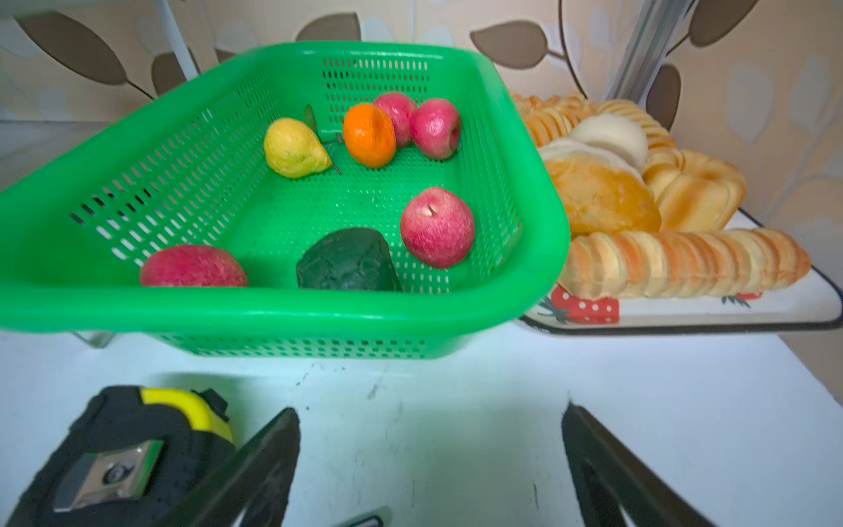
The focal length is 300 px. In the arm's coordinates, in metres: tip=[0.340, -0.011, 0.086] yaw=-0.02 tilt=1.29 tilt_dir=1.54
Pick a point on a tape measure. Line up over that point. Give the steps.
Tape measure: at (128, 438)
Going straight down, the gripper lands at: (422, 485)
Error right in the picture ≈ -0.129 m
Error up in the picture ≈ 0.010 m
Picture right, in the arm's axes = (cos(yaw), sin(yaw)) = (cos(-0.02), sin(-0.02)) = (1.000, -0.020)
Picture up, in the arm's axes = (-sin(yaw), cos(yaw)) = (0.020, 1.000)
Move = error right * picture right + error up * picture up = -0.129 * (1.000, -0.020) + 0.010 * (0.020, 1.000) = (-0.129, 0.013) m
Goal = tip + move = (0.340, -0.011) + (-0.129, 0.013) = (0.211, 0.002) m
Distance to move = sqrt((-0.129)^2 + 0.013^2) = 0.130 m
Lined up before moving (within 0.02 m)? 0.130 >= 0.02, so no
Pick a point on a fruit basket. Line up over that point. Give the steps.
Fruit basket: at (273, 315)
Going straight down, the gripper lands at: (422, 485)
Error right in the picture ≈ -0.054 m
Error up in the picture ≈ 0.027 m
Picture right, in the arm's axes = (cos(yaw), sin(yaw)) = (cos(-0.02), sin(-0.02)) = (1.000, -0.020)
Picture up, in the arm's axes = (-sin(yaw), cos(yaw)) = (0.020, 1.000)
Move = error right * picture right + error up * picture up = -0.054 * (1.000, -0.020) + 0.027 * (0.020, 1.000) = (-0.053, 0.028) m
Goal = tip + move = (0.340, -0.011) + (-0.053, 0.028) = (0.287, 0.017) m
Distance to move = sqrt((-0.053)^2 + 0.028^2) = 0.060 m
Lined up before moving (within 0.02 m)? 0.060 >= 0.02, so no
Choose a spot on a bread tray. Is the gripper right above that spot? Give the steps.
Bread tray: at (683, 315)
Going straight down, the gripper lands at: (422, 485)
Error right in the picture ≈ 0.186 m
Error up in the picture ≈ 0.094 m
Picture right, in the arm's axes = (cos(yaw), sin(yaw)) = (cos(-0.02), sin(-0.02)) = (1.000, -0.020)
Picture up, in the arm's axes = (-sin(yaw), cos(yaw)) = (0.020, 1.000)
Move = error right * picture right + error up * picture up = 0.186 * (1.000, -0.020) + 0.094 * (0.020, 1.000) = (0.188, 0.090) m
Goal = tip + move = (0.340, -0.011) + (0.188, 0.090) = (0.528, 0.079) m
Distance to move = sqrt(0.188^2 + 0.090^2) = 0.208 m
Lined up (within 0.02 m)? 0.208 >= 0.02, so no
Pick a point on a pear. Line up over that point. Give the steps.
Pear: at (295, 146)
Going straight down, the gripper lands at: (422, 485)
Error right in the picture ≈ -0.131 m
Error up in the picture ≈ 0.248 m
Picture right, in the arm's axes = (cos(yaw), sin(yaw)) = (cos(-0.02), sin(-0.02)) = (1.000, -0.020)
Picture up, in the arm's axes = (-sin(yaw), cos(yaw)) = (0.020, 1.000)
Move = error right * picture right + error up * picture up = -0.131 * (1.000, -0.020) + 0.248 * (0.020, 1.000) = (-0.126, 0.251) m
Goal = tip + move = (0.340, -0.011) + (-0.126, 0.251) = (0.214, 0.240) m
Distance to move = sqrt((-0.126)^2 + 0.251^2) = 0.281 m
Lined up before moving (within 0.02 m)? 0.281 >= 0.02, so no
